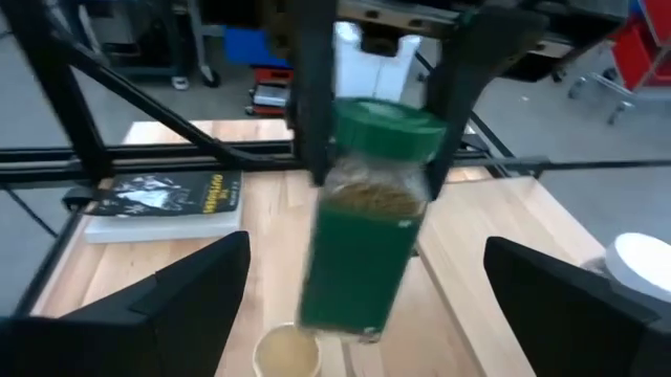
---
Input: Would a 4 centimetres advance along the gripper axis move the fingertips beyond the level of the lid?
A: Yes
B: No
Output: A: Yes
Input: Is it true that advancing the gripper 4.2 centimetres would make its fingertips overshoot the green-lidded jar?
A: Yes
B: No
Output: A: Yes
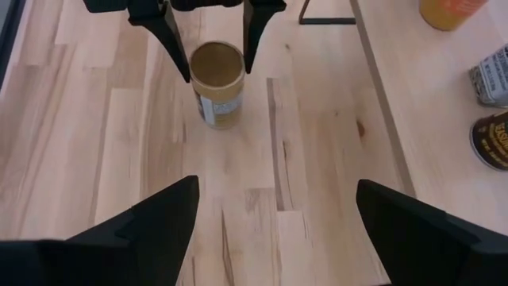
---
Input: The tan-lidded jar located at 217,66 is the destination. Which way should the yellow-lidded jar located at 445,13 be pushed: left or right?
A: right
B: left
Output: B: left
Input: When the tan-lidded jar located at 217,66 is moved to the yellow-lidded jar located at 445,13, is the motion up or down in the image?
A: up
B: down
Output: A: up
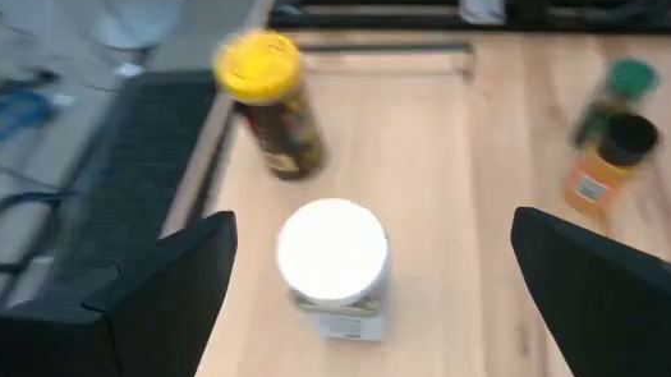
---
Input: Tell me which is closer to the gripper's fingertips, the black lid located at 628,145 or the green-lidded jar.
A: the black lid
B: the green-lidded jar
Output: A: the black lid
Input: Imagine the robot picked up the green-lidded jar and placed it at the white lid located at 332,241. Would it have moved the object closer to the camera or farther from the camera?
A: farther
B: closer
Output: B: closer
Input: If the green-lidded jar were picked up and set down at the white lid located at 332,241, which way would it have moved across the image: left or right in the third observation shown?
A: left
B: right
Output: A: left
